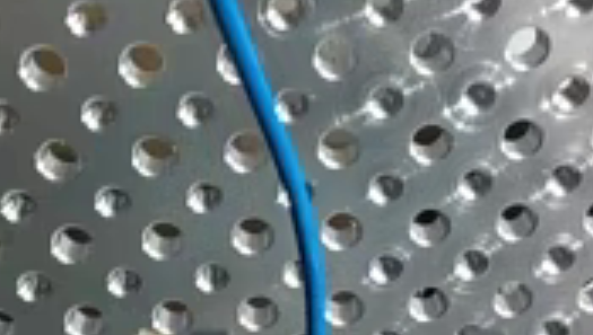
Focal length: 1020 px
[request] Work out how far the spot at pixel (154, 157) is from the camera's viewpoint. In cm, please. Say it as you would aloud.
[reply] twenty-three centimetres
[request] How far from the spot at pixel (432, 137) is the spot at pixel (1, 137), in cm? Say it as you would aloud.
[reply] nine centimetres
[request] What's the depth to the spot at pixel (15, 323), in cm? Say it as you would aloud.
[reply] twenty-four centimetres
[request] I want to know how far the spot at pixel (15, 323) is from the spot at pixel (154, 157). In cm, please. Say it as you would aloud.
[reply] five centimetres
